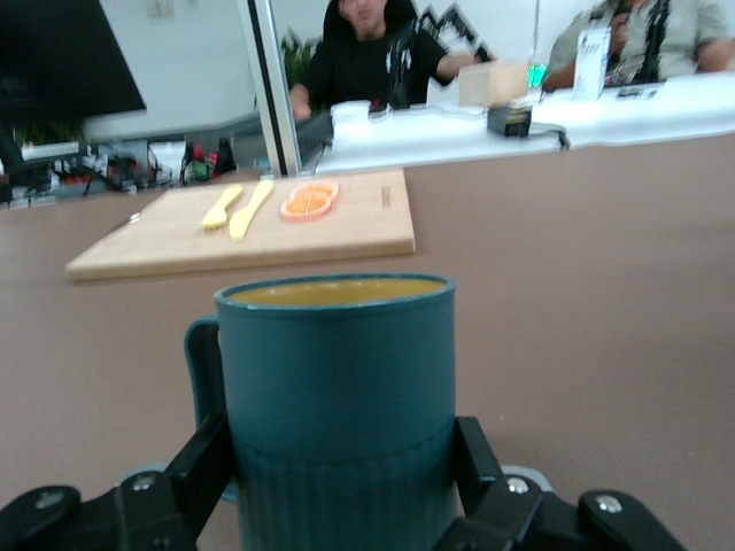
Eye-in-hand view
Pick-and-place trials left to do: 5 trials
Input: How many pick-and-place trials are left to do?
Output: 5 trials
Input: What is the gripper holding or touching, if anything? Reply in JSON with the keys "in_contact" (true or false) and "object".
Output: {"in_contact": true, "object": "mug"}
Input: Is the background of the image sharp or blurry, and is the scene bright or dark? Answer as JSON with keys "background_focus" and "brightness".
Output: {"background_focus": "blurry", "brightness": "bright"}
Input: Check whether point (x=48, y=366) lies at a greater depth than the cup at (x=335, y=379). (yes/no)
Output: yes
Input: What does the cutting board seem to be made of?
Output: Light-coloured wood
